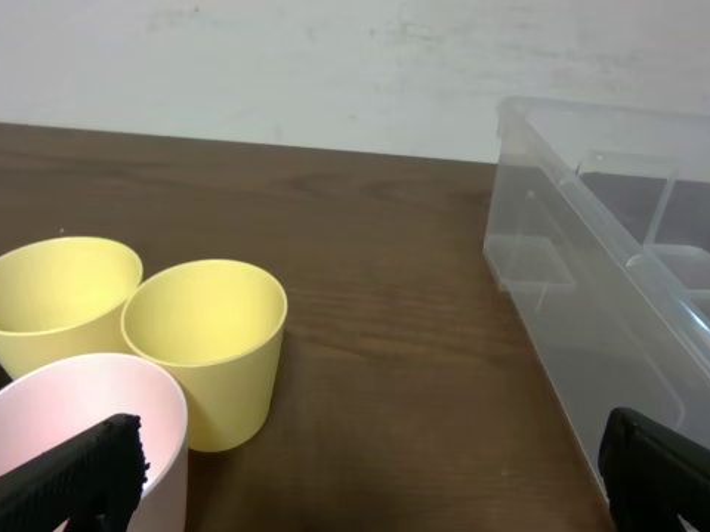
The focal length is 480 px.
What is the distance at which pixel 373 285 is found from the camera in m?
0.40

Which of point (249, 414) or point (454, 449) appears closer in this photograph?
point (249, 414)

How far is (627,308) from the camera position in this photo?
223 millimetres

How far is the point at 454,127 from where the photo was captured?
592mm

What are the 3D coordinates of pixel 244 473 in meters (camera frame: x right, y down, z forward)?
(-0.059, 0.111, 0.256)

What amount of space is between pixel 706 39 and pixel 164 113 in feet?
2.08

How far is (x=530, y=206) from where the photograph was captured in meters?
0.34

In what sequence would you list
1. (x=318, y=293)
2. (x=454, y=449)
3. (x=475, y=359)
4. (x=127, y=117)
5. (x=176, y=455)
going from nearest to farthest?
(x=176, y=455) < (x=454, y=449) < (x=475, y=359) < (x=318, y=293) < (x=127, y=117)

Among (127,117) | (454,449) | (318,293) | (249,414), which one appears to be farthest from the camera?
(127,117)

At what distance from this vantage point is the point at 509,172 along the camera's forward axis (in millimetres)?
372

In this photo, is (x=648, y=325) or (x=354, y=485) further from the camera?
(x=354, y=485)

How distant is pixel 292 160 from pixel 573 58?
34.6 cm

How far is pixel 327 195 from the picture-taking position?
51.0 centimetres

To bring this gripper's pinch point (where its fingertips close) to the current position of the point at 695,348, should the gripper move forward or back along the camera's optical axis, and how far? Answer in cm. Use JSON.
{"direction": "forward", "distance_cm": 7.8}

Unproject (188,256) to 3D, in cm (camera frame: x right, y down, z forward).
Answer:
(-13.9, -0.8, 40.5)

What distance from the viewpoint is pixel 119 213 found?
44.7 cm

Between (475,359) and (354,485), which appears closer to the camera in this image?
(354,485)

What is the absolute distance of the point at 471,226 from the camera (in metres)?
0.49

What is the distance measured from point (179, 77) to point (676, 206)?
54.4 centimetres

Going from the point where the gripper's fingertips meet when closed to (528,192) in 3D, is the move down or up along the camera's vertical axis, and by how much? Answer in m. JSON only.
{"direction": "up", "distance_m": 0.086}

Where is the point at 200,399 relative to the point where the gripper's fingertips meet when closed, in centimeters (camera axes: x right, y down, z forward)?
(-7.2, 2.8, 12.7)

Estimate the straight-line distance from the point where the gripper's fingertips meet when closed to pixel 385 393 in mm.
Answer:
220

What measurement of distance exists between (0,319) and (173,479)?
5.52 inches

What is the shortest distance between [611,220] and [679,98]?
46.5 cm

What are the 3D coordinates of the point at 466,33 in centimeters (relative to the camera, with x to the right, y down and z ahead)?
(12.4, -25.9, 53.0)

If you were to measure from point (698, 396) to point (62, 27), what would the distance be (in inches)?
25.44

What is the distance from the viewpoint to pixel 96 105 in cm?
57.2
